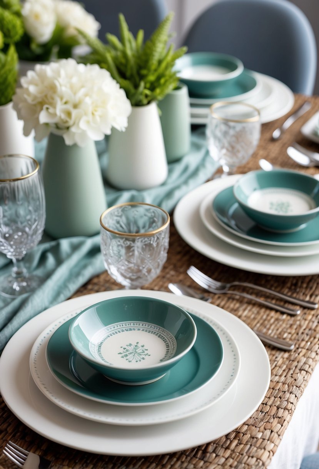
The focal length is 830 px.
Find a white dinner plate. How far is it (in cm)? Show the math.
Location: (140, 410)
Edges: (37, 385), (234, 383)
Size in the image = sqrt((234 - 37)^2 + (385 - 383)^2) = 197 px
True size ≈ 23.2 cm
Distance from the camera = focal length * true size / size in the image = 830 * 23.2 / 197 = 97.7 cm
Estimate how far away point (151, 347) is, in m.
1.038
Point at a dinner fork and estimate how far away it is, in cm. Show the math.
Location: (226, 287)
Edges: (188, 274), (316, 307)
Size in the image = sqrt((316 - 188)^2 + (307 - 274)^2) = 132 px
True size ≈ 20.2 cm
Distance from the camera = focal length * true size / size in the image = 830 * 20.2 / 132 = 127.0 cm
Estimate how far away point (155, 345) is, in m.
1.039
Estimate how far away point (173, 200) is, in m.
1.488
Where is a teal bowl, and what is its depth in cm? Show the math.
Location: (132, 338)
Edges: (69, 338), (195, 336)
Size in the image = sqrt((195 - 69)^2 + (338 - 336)^2) = 126 px
True size ≈ 15.8 cm
Distance from the camera = focal length * true size / size in the image = 830 * 15.8 / 126 = 104.1 cm
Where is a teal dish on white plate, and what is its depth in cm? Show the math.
Location: (150, 392)
Edges: (53, 373), (238, 367)
Size in the image = sqrt((238 - 53)^2 + (373 - 367)^2) = 185 px
True size ≈ 22.4 cm
Distance from the camera = focal length * true size / size in the image = 830 * 22.4 / 185 = 100.5 cm
